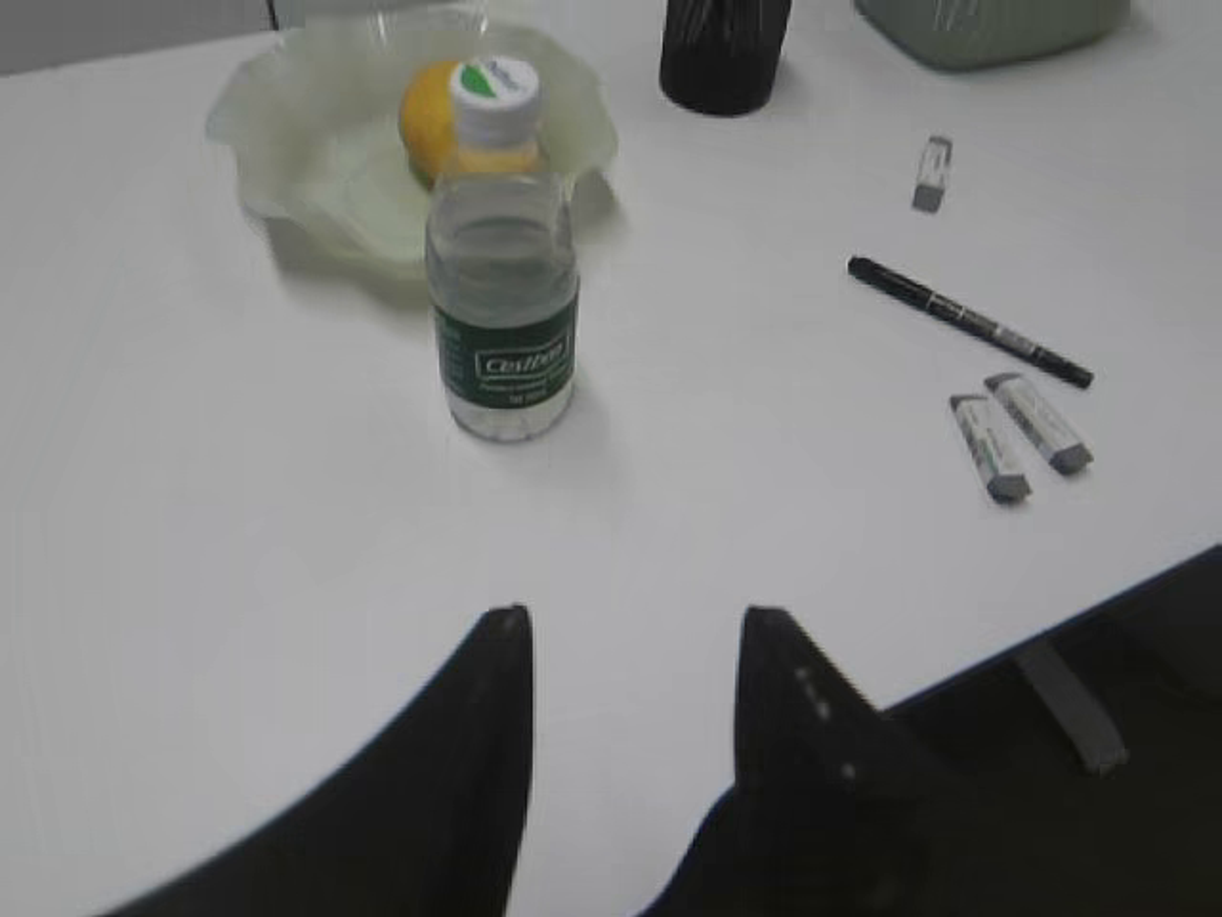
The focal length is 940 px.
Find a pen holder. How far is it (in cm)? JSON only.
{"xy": [718, 42], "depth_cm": 58.1}
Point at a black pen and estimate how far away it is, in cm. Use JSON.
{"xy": [863, 268], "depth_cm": 52.2}
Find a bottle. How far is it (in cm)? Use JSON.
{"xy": [499, 243], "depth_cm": 35.2}
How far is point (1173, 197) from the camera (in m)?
0.592
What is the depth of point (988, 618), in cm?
39.9
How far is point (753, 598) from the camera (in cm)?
39.6
